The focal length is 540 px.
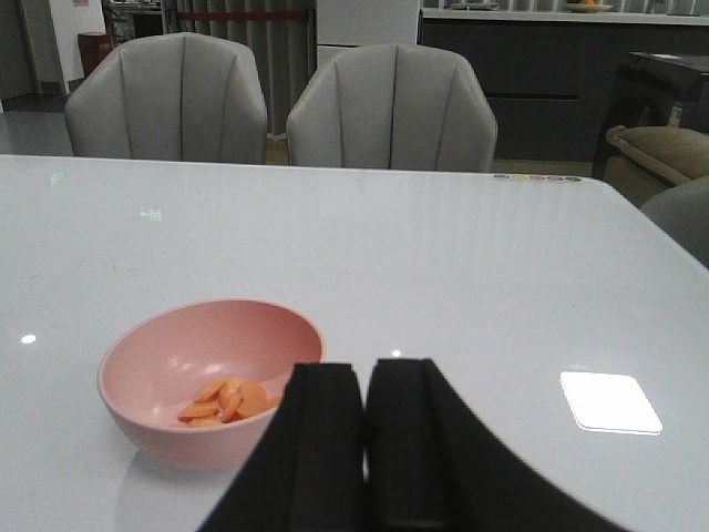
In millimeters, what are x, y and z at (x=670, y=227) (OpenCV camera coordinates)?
(415, -33, 713)

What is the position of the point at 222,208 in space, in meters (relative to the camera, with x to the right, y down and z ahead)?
(-0.174, -0.060, 0.737)

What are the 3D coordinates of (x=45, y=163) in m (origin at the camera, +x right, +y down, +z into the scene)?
(-0.500, -0.147, 0.902)

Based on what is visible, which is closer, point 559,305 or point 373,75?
point 559,305

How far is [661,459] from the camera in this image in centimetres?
35.1

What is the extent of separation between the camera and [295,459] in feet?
0.282

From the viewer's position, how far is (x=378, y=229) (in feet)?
2.245

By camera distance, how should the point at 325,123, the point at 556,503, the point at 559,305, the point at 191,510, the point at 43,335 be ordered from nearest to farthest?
the point at 556,503 → the point at 191,510 → the point at 43,335 → the point at 559,305 → the point at 325,123

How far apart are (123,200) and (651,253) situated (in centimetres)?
67.9

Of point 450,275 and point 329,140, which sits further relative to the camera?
point 329,140

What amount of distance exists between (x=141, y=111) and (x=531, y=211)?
0.999 metres

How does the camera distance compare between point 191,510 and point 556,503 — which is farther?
point 191,510

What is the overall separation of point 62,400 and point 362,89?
1.041 m

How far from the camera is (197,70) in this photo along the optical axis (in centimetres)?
133.1

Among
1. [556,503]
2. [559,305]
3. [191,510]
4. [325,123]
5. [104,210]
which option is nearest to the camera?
[556,503]

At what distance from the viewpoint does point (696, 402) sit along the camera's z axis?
402 mm

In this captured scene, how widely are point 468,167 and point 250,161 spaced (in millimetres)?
499

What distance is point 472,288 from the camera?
0.552m

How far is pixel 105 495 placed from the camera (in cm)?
31.2

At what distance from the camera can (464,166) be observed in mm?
1210

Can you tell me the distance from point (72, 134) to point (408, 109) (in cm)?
78.5

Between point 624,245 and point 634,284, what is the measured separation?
0.109 meters

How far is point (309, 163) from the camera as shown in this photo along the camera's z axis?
1.247m
